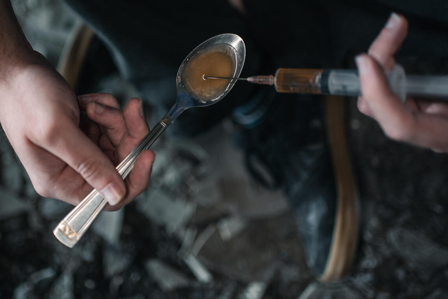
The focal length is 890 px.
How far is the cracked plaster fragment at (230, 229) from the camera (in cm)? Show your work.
Edge pixels: (220, 236), (245, 219)
Physical size across the line of sight ~ 2.5 cm
Apparent size = sqrt((245 - 220)**2 + (236 - 219)**2) = 30 px
Distance = focal length * physical size / apparent size = 890 * 2.5 / 30 = 74.2 cm
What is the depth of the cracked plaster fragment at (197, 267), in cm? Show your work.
Edge pixels: (187, 255), (209, 282)
Physical size across the line of sight ~ 2.9 cm
Apparent size = sqrt((209 - 187)**2 + (282 - 255)**2) = 35 px
Distance = focal length * physical size / apparent size = 890 * 2.9 / 35 = 73.7 cm
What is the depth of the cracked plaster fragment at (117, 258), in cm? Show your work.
Edge pixels: (109, 244), (109, 277)
Physical size across the line of sight ~ 2.7 cm
Apparent size = 277 - 244 = 33 px
Distance = focal length * physical size / apparent size = 890 * 2.7 / 33 = 72.8 cm
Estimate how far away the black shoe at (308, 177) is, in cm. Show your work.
Edge pixels: (293, 95), (323, 281)
Physical size across the line of sight ~ 14.8 cm
Apparent size = sqrt((323 - 293)**2 + (281 - 95)**2) = 188 px
Distance = focal length * physical size / apparent size = 890 * 14.8 / 188 = 70.1 cm
